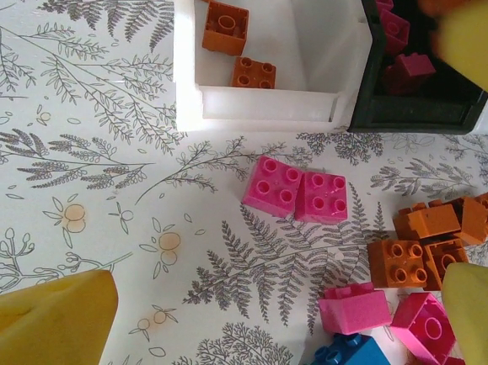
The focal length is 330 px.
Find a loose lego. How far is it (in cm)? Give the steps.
Position in the image: (404, 248)
Edges: (370, 264), (423, 264)
Apparent span = 423 - 370 = 53 px
Actual span ≈ 3.6 cm
Depth = focal length * actual span / apparent span = 330 * 3.6 / 53 = 22.4 cm
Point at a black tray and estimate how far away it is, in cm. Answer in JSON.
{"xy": [413, 116], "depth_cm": 25.4}
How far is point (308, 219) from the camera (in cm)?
22.8
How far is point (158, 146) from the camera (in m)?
0.224
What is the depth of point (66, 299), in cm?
7.4
